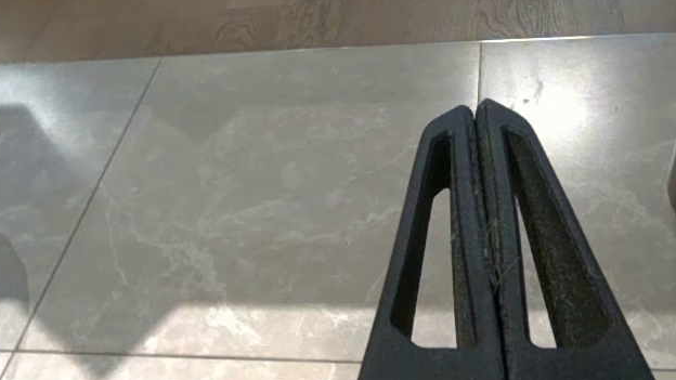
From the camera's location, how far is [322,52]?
1232 mm

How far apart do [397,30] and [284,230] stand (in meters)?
0.452

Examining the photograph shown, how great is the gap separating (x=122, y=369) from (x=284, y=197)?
1.019 feet

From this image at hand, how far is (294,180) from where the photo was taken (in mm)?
1056

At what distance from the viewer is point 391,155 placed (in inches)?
41.12

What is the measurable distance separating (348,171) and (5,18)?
2.980ft

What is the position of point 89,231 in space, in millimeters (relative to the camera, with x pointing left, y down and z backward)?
(362, 60, -1084)

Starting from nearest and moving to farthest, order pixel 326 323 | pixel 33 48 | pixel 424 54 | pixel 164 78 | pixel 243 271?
pixel 326 323, pixel 243 271, pixel 424 54, pixel 164 78, pixel 33 48

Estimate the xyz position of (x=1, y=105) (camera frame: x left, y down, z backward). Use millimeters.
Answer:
(596, -153, -1320)

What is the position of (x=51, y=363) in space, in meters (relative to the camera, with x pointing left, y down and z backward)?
(0.362, 0.221, -0.952)

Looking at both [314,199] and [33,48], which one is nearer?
[314,199]

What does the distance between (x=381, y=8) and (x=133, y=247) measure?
0.613m

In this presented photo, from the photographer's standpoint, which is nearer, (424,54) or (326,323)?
(326,323)

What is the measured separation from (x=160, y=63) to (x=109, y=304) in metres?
0.499

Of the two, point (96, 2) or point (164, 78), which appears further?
point (96, 2)

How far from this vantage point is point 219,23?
53.47 inches

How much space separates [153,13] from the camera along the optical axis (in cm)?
142.4

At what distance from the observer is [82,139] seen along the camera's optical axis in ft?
3.998

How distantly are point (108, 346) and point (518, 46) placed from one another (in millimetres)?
766

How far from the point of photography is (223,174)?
109.9 cm

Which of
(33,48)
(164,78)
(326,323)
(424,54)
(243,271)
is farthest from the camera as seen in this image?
(33,48)

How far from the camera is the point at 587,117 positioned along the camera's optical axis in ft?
3.307

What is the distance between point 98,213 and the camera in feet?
3.617
